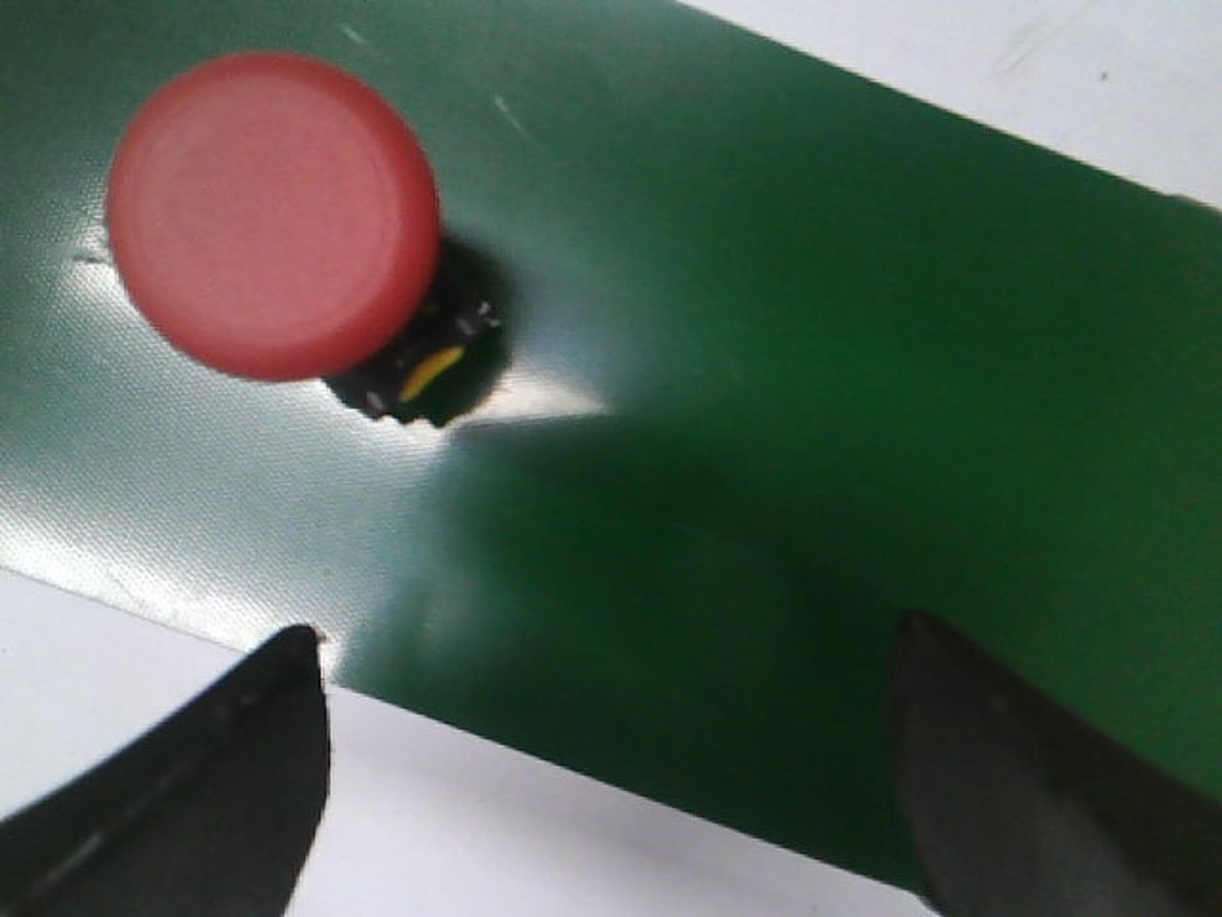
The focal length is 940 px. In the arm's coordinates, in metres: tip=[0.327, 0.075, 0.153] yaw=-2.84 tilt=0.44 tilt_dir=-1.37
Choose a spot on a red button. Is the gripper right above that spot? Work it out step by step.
Red button: pixel (273, 218)
Spot straight below the gripper: (610, 628)
Offset right in the picture ≈ -0.037 m
Offset up in the picture ≈ 0.054 m
Picture right, in the arm's axes = (cos(yaw), sin(yaw)) = (cos(-2.84), sin(-2.84)) = (-0.955, -0.297)
Picture up, in the arm's axes = (-sin(yaw), cos(yaw)) = (0.297, -0.955)
Move = offset right × picture right + offset up × picture up = -0.037 × (-0.955, -0.297) + 0.054 × (0.297, -0.955) = (0.051, -0.041) m
New position = tip + move = (0.327, 0.075) + (0.051, -0.041) = (0.378, 0.034) m
Length of the move = √(0.051² + (-0.041)²) = 0.065 m
Lined up (within 0.02 m)? 0.065 ≥ 0.02, so no
